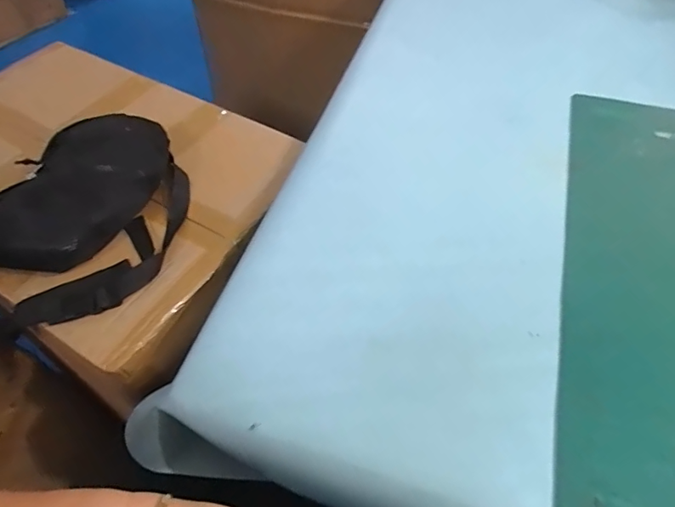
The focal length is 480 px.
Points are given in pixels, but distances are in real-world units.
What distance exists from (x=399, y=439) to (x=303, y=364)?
111 mm

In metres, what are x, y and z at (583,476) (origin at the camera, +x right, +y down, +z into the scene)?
(0.198, 0.180, 0.391)

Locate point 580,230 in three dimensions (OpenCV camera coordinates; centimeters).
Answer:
(28.1, -2.7, 56.5)

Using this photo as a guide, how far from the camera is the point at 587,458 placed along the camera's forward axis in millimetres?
402

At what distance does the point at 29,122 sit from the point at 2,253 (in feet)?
0.960

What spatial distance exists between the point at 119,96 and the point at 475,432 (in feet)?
2.371

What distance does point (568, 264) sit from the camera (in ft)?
1.771

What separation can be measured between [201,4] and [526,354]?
140.1 centimetres

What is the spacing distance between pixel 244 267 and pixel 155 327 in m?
0.121

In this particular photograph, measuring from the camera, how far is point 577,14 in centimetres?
83.6

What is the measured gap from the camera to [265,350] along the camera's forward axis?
0.463 metres

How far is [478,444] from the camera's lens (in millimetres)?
411

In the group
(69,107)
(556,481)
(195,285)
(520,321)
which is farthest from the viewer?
(69,107)

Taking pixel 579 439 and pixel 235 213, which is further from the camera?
pixel 235 213

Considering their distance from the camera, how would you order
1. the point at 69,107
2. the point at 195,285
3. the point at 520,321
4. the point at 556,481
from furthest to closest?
the point at 69,107
the point at 195,285
the point at 520,321
the point at 556,481

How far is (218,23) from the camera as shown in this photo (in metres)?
1.429

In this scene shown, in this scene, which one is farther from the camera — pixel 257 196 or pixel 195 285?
pixel 257 196

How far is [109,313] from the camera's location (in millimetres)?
532

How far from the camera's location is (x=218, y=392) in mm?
434

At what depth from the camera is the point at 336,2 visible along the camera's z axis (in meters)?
1.328

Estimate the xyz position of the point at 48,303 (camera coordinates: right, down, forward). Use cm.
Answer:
(-33.0, 5.7, 53.6)

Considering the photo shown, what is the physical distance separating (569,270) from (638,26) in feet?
1.864

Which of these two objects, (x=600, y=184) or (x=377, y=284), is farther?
(x=600, y=184)
